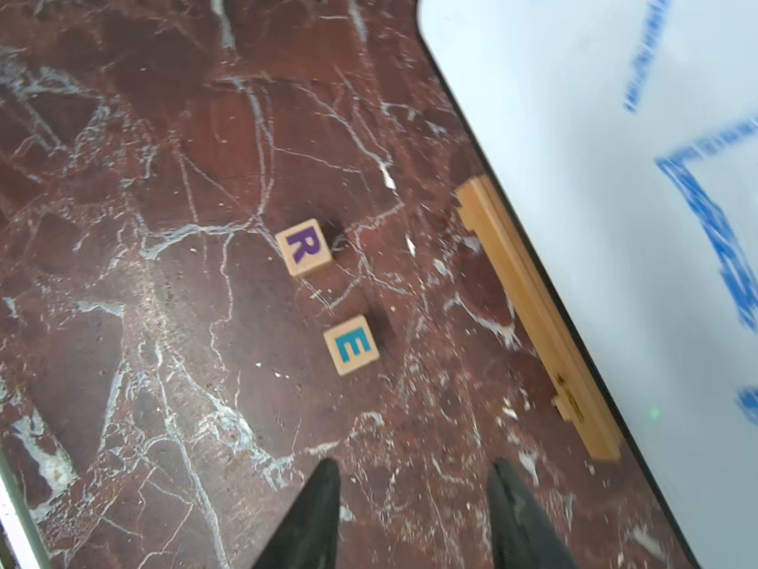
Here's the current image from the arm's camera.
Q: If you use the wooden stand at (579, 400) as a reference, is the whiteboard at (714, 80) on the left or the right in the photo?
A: right
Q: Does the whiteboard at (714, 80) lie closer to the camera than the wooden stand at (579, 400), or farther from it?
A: closer
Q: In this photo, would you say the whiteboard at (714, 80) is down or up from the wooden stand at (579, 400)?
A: up
